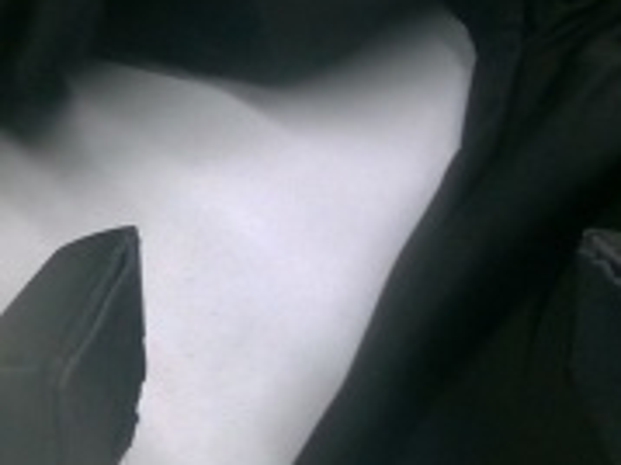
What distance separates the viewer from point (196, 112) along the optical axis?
0.17 metres

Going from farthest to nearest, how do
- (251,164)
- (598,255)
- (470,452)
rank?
(251,164)
(470,452)
(598,255)

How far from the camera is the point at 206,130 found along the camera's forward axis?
0.17 metres

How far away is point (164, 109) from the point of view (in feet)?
0.56

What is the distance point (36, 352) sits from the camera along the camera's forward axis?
68 mm

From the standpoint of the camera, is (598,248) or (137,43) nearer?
(598,248)

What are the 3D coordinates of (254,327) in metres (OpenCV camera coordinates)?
(-0.011, 0.018, 0.143)

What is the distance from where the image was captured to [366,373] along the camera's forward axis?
13.4 cm

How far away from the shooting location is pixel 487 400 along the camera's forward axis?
132mm

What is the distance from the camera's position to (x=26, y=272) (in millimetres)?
149

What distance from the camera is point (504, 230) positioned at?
0.14 meters

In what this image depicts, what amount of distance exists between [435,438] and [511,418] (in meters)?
0.01

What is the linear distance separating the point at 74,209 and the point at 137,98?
0.106 feet

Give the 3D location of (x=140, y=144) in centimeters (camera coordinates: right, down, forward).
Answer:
(-3.8, -2.0, 16.7)

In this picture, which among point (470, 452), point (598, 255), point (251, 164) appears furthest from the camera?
point (251, 164)

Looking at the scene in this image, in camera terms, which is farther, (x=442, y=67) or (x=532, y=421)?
(x=442, y=67)

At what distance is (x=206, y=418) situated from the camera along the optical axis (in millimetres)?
133

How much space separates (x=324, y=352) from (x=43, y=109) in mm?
88

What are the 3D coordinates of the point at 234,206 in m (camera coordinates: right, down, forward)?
(-0.016, -0.005, 0.158)

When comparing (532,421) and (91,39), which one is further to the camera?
(91,39)

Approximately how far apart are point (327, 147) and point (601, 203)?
2.27 inches

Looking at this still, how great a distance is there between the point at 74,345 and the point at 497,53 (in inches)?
5.24
